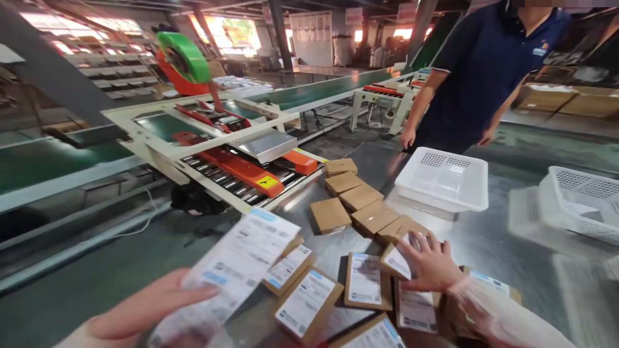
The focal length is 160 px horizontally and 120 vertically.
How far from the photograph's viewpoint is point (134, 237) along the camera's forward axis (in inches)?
55.95

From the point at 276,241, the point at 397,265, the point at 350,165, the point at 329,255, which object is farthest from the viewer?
the point at 350,165

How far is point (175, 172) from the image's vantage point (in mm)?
839

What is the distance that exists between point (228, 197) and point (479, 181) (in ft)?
3.40

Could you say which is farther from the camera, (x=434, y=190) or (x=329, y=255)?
(x=434, y=190)

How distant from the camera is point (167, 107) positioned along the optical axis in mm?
910

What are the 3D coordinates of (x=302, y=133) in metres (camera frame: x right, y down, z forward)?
(-0.106, -0.997, 3.156)

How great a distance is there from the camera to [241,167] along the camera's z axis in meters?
0.81

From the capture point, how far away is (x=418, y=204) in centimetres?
60.3

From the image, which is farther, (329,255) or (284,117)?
(284,117)

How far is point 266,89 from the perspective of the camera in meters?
2.53

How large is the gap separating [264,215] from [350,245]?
15.77 inches

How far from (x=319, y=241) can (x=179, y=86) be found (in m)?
2.80

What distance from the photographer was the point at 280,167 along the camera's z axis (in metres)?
0.95

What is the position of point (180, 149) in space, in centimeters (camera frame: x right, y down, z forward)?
(-41.8, -10.7, 63.7)

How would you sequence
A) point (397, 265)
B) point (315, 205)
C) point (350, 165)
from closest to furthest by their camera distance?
point (397, 265)
point (315, 205)
point (350, 165)

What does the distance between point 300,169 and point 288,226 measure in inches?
23.62

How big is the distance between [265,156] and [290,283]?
0.52 m

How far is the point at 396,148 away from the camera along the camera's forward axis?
1.59m

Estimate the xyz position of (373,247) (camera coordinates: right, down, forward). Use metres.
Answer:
(0.217, 0.332, 0.515)

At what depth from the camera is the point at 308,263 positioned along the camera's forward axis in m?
0.46

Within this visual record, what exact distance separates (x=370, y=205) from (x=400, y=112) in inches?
72.84

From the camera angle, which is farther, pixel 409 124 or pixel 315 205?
pixel 409 124
